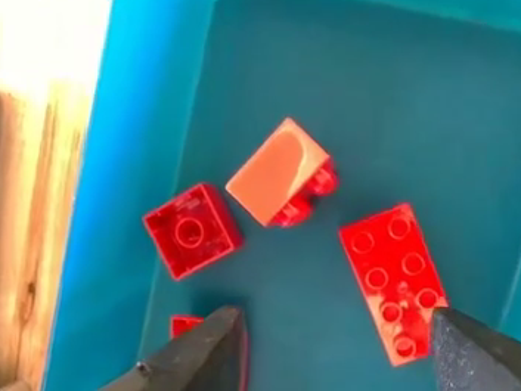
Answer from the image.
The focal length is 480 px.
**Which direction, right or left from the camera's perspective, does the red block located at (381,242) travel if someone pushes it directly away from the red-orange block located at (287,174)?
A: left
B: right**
B: right

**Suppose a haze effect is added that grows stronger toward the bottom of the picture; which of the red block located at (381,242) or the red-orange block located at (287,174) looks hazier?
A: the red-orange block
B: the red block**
B: the red block

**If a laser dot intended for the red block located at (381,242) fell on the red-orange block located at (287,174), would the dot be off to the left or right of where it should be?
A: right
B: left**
B: left

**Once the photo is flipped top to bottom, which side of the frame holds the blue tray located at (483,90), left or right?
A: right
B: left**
A: right

